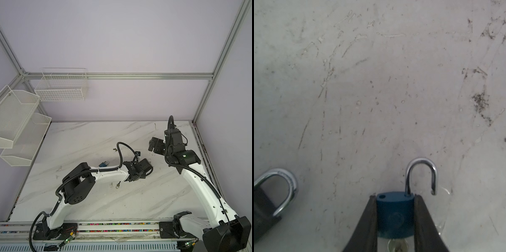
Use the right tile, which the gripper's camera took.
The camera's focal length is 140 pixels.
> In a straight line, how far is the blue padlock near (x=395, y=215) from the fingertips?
0.3 in
